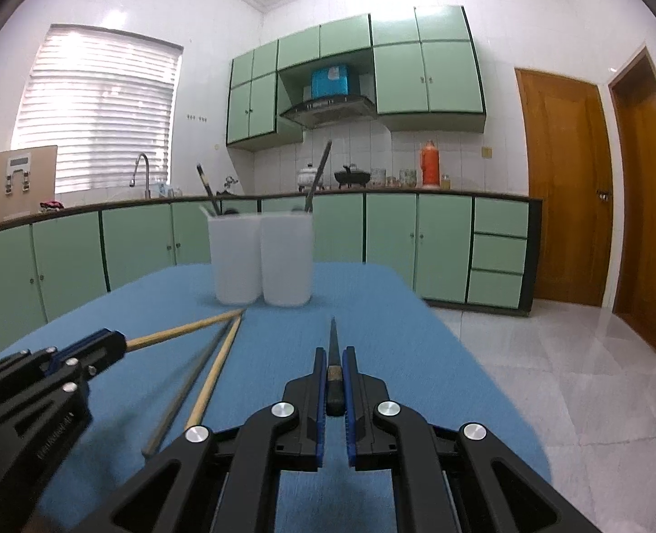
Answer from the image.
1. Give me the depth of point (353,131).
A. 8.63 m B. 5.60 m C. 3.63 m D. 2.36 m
D
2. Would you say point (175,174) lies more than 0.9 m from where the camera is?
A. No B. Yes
B
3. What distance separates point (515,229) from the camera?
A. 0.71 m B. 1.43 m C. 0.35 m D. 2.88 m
B
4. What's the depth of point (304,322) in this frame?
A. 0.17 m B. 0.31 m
B
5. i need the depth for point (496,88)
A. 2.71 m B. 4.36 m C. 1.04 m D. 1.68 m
D
